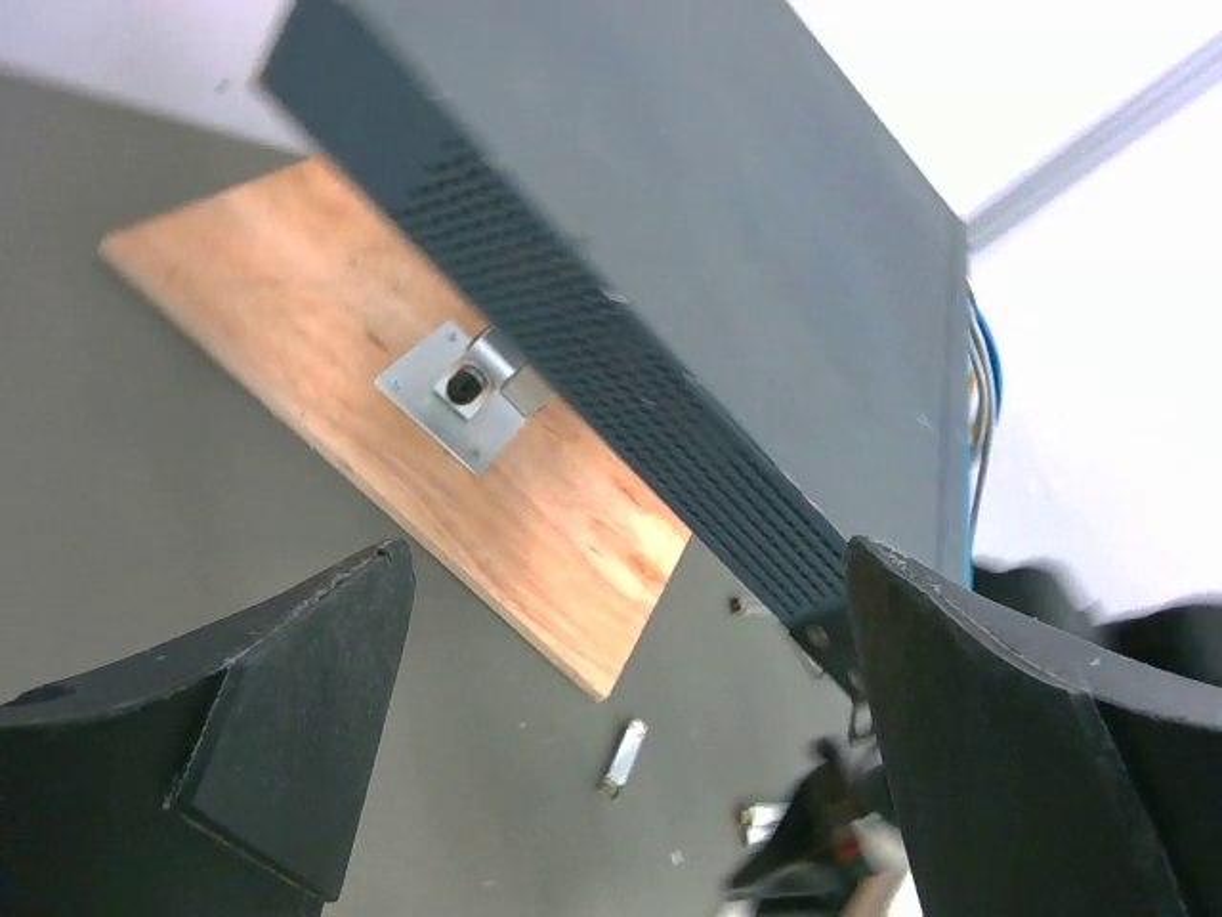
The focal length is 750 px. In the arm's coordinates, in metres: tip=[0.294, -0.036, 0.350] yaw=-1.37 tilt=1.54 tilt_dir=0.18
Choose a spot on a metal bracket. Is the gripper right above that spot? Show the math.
Metal bracket: at (464, 386)
Where the gripper would land: (257, 841)
Error right in the picture: about 0.044 m
Error up in the picture: about 0.284 m
Picture right, in the arm's axes = (cos(yaw), sin(yaw)) = (cos(-1.37), sin(-1.37)) = (0.199, -0.980)
Picture up, in the arm's axes = (-sin(yaw), cos(yaw)) = (0.980, 0.199)
Move = error right * picture right + error up * picture up = 0.044 * (0.199, -0.980) + 0.284 * (0.980, 0.199) = (0.287, 0.013) m
Target = tip + move = (0.294, -0.036) + (0.287, 0.013) = (0.581, -0.023) m
Distance to move = sqrt(0.287^2 + 0.013^2) = 0.287 m
Lined up (within 0.02 m)? 0.287 >= 0.02, so no
